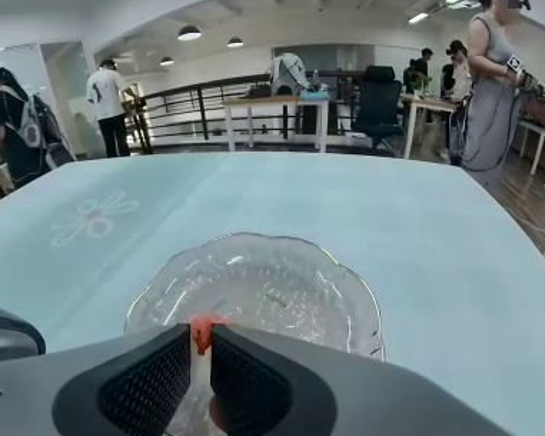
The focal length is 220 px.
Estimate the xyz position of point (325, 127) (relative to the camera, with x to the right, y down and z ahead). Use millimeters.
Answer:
(466, -745, 1796)

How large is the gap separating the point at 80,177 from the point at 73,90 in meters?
3.80

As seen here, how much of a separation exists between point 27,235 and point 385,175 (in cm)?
60.2

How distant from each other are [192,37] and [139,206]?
457.5cm

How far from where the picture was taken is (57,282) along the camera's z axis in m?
0.15

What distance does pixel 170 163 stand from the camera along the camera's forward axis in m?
0.42

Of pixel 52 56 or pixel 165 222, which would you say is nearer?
pixel 165 222

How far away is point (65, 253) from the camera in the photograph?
0.613ft

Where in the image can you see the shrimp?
(202, 335)

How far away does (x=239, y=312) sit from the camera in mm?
147

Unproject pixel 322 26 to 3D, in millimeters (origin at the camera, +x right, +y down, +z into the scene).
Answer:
(1496, -4530, 4366)

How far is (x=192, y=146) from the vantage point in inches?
116.71

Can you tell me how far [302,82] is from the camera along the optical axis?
176.3 centimetres

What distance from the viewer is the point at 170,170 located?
39.2cm

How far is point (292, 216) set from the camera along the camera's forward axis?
25.8cm

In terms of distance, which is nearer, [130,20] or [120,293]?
[120,293]

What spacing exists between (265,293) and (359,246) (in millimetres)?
111

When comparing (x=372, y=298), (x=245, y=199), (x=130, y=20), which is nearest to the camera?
(x=372, y=298)
